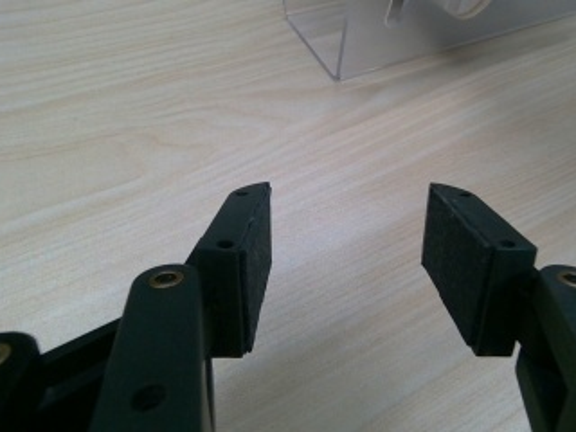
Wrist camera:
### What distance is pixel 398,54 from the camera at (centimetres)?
21.1 centimetres.

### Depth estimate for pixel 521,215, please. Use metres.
0.168 metres.

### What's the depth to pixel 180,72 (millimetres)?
206 millimetres.

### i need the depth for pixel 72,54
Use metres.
0.210 metres.

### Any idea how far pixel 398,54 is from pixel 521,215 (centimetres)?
10.8 centimetres.

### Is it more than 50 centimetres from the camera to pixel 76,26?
No.

